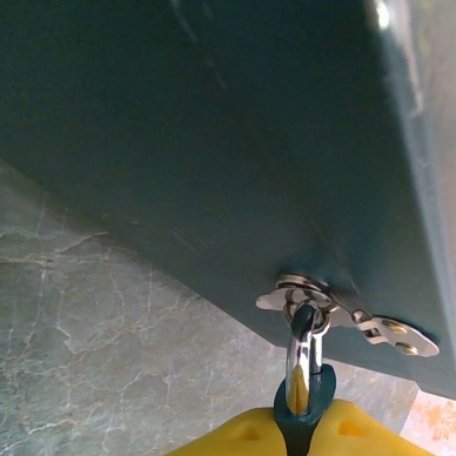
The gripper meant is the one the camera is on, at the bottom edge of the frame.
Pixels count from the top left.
[INFO] TCP centering move for the padlock seen at x=306, y=397 (centimetres): 0.2 right and 1.4 up
